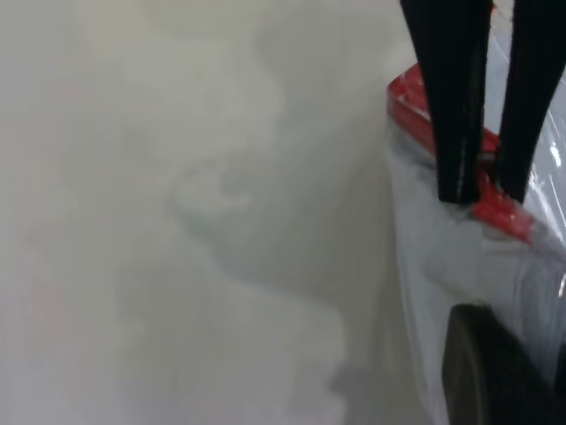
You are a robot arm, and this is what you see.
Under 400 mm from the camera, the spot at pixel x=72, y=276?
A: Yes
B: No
A
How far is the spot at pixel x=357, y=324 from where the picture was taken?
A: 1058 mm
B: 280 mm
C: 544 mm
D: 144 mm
B
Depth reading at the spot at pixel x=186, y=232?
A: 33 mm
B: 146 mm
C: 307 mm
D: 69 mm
C
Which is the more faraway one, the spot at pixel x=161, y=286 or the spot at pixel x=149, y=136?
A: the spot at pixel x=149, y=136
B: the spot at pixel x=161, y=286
A
